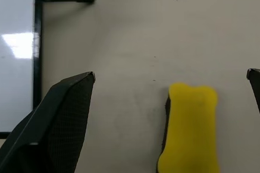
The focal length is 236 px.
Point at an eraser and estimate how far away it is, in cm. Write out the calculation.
Location: (189, 137)
Opposite edges: (164, 135), (216, 142)
Size in pixels = √((216 - 164)² + (142 - 135)²) = 52 px
True size ≈ 3.5 cm
Depth = focal length × true size / size in pixels = 236 × 3.5 / 52 = 15.9 cm
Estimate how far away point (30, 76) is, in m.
0.169
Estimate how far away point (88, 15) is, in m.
0.225
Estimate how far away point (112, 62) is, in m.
0.212
